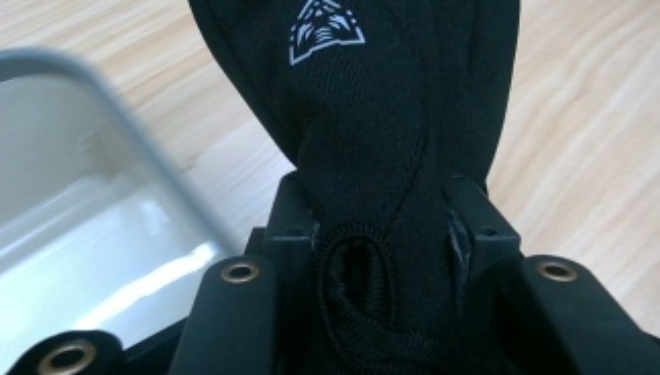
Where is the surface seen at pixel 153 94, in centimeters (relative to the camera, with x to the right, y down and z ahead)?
(-11.1, -5.8, 28.5)

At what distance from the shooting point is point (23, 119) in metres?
0.205

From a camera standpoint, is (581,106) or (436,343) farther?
(581,106)

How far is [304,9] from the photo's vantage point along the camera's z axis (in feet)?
0.356

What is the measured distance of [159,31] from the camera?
0.310 m

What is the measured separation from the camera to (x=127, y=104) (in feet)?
0.923

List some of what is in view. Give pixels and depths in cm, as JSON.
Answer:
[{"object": "metal tray", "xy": [31, 219], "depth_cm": 23.8}, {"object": "soft black knitted glove", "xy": [388, 96], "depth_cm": 9.8}]

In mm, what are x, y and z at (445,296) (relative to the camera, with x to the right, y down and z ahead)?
(23, 21, 85)

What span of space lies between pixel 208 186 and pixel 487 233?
20.1cm

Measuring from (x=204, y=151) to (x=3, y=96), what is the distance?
0.330ft

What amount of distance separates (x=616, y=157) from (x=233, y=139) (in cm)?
24.7

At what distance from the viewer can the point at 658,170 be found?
0.283 m

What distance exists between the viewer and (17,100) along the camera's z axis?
19.7cm

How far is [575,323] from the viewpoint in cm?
6.1

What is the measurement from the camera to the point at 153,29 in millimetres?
311

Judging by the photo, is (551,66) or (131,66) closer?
(131,66)

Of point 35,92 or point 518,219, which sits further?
point 518,219

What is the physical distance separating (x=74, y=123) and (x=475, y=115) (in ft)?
0.629
